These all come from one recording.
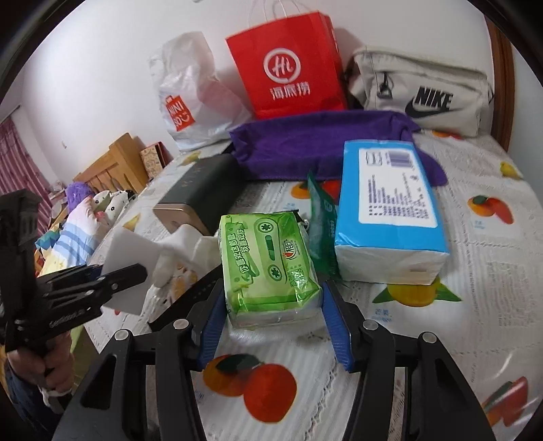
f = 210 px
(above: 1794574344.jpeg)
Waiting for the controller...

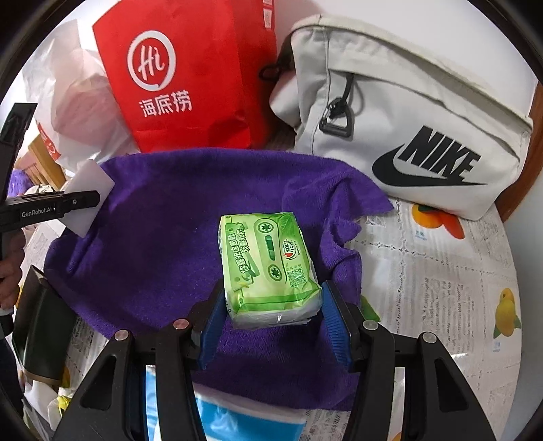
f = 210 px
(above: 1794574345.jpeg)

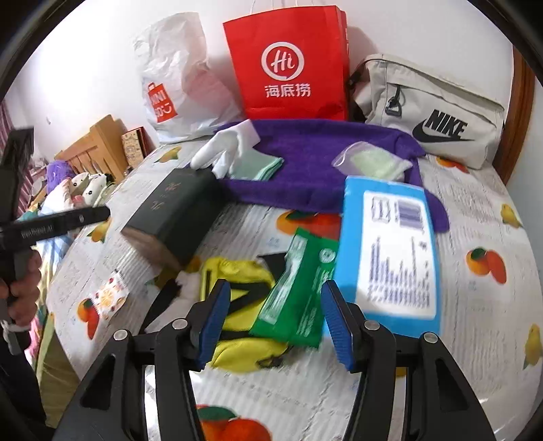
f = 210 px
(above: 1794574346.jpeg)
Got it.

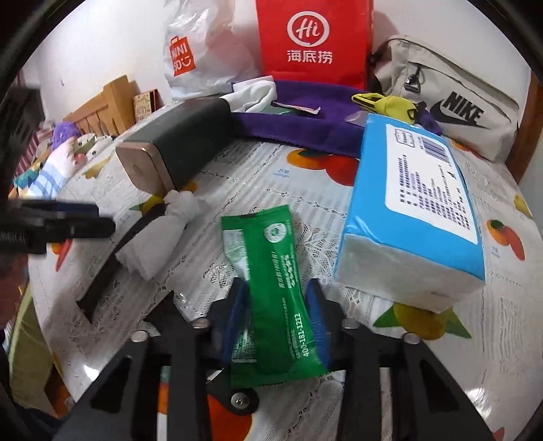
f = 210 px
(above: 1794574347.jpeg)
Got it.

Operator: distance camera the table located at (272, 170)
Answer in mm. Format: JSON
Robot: {"answer_mm": 207}
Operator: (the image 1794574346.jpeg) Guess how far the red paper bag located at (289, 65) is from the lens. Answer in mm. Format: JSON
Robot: {"answer_mm": 304}
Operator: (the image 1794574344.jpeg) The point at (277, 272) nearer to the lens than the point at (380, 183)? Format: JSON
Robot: {"answer": true}
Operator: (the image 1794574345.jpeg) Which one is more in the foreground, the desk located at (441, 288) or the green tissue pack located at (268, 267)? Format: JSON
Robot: {"answer": "green tissue pack"}
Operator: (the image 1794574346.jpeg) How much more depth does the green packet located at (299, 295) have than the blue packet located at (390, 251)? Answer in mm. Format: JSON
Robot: {"answer_mm": 31}
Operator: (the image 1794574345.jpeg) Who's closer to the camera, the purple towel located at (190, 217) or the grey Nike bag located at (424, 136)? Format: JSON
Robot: {"answer": "grey Nike bag"}
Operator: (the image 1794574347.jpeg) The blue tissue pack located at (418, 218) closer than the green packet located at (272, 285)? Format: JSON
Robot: {"answer": true}
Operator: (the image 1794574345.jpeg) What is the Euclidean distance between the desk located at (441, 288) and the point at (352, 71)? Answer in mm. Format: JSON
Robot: {"answer_mm": 217}
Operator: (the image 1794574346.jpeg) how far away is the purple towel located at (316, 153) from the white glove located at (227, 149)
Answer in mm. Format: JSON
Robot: {"answer_mm": 149}
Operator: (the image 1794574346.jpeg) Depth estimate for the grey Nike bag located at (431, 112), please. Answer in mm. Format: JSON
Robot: {"answer_mm": 252}
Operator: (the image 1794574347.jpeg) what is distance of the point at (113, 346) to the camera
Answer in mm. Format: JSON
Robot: {"answer_mm": 101}
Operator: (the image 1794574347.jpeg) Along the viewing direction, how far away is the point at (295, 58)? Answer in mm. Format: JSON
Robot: {"answer_mm": 321}
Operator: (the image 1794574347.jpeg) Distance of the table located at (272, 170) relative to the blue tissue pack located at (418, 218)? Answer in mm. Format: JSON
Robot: {"answer_mm": 152}
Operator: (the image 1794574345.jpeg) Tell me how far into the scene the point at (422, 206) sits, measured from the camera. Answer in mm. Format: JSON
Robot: {"answer_mm": 206}
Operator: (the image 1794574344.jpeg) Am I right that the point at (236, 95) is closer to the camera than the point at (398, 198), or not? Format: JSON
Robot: {"answer": false}
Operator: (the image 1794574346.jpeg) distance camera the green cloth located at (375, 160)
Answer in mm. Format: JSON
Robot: {"answer_mm": 258}
